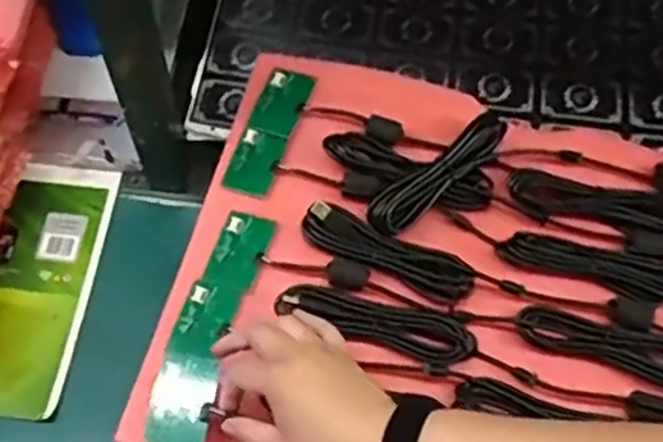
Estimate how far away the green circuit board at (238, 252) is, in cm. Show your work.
Endpoints: (242, 213), (210, 288)
Physical size ~ 7.0 cm
Size in the image = sqrt((242 - 210)**2 + (288 - 213)**2) = 82 px
Focal length ~ 770 px
Depth = focal length * physical size / size in the image = 770 * 7.0 / 82 = 65.7 cm
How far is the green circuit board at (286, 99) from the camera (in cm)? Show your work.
Endpoints: (297, 72), (267, 132)
Physical size ~ 6.2 cm
Size in the image = sqrt((297 - 267)**2 + (132 - 72)**2) = 67 px
Depth = focal length * physical size / size in the image = 770 * 6.2 / 67 = 71.3 cm
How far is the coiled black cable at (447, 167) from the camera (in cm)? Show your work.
Endpoints: (372, 226), (506, 123)
Physical size ~ 14.4 cm
Size in the image = sqrt((506 - 372)**2 + (226 - 123)**2) = 169 px
Depth = focal length * physical size / size in the image = 770 * 14.4 / 169 = 65.6 cm
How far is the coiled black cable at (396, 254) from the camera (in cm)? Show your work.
Endpoints: (302, 219), (471, 290)
Physical size ~ 15.1 cm
Size in the image = sqrt((471 - 302)**2 + (290 - 219)**2) = 183 px
Depth = focal length * physical size / size in the image = 770 * 15.1 / 183 = 63.5 cm
